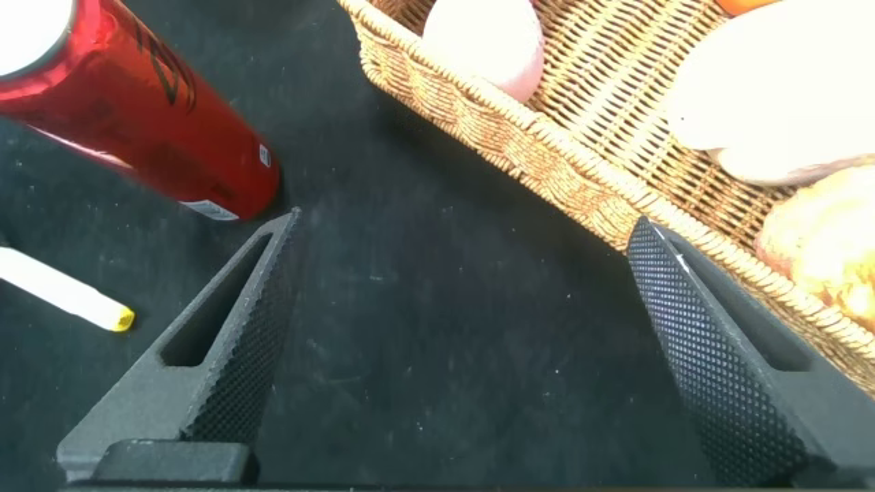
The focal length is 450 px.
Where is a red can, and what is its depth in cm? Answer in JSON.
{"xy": [99, 86], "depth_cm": 14.0}
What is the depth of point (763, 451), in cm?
7.2
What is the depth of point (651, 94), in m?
0.255
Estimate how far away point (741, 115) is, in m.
0.203
